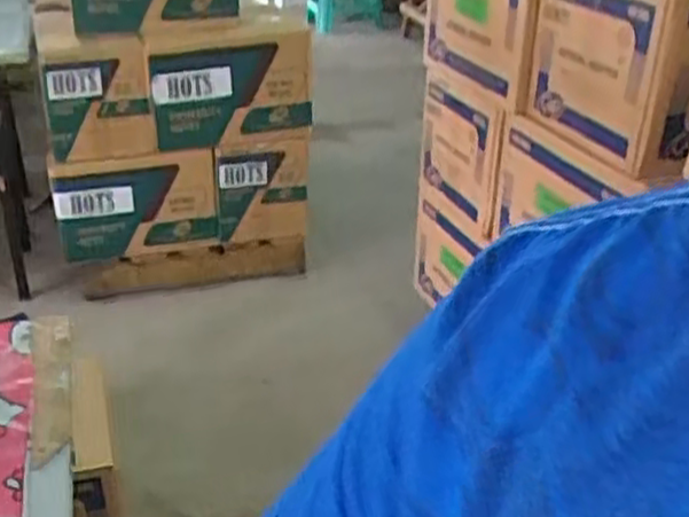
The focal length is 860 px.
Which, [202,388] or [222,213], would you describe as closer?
[202,388]

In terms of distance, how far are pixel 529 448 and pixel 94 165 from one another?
194.7cm

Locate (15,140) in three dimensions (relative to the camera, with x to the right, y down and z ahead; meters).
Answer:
(-0.988, -0.356, 2.497)

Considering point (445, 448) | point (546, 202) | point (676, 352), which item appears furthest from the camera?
point (546, 202)

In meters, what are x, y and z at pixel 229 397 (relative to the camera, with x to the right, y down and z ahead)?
(-0.271, 0.328, 2.001)

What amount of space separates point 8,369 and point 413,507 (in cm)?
67.9

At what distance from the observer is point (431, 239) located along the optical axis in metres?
2.072

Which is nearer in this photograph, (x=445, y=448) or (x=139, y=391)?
(x=445, y=448)

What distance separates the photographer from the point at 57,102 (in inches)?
76.95

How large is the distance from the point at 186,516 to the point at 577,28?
1137 mm

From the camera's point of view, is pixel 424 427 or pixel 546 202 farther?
pixel 546 202

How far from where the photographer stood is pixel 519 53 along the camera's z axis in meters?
1.568

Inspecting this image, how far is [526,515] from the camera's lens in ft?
0.850

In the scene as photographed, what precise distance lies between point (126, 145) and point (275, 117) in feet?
1.358

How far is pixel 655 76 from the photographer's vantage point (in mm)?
1305

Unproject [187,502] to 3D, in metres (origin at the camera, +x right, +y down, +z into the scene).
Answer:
(-0.318, 0.496, 1.703)

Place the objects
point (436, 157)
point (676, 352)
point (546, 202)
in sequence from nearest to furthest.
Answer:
point (676, 352) → point (546, 202) → point (436, 157)

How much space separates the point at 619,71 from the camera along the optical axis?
136.3 cm

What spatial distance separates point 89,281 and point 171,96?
1.682 feet

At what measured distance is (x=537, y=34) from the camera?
1526 millimetres

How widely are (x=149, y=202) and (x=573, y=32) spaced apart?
1.190m

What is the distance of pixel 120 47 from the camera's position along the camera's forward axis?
6.758 feet

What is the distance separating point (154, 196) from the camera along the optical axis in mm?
2231
